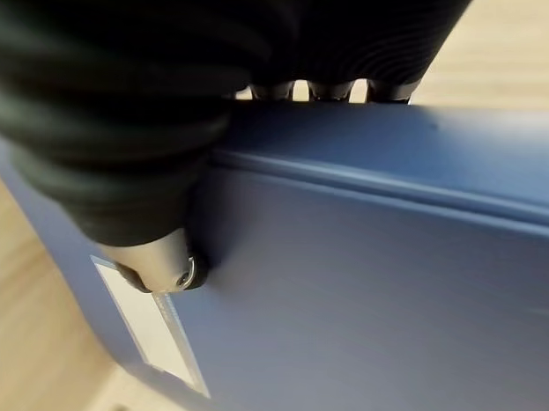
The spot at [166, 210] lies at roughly 0.07 m from the camera.
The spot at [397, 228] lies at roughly 0.07 m from the camera.
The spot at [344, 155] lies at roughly 0.07 m from the camera.
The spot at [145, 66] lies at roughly 0.05 m from the camera.
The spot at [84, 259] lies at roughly 0.14 m from the camera.
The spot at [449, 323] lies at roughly 0.07 m from the camera.
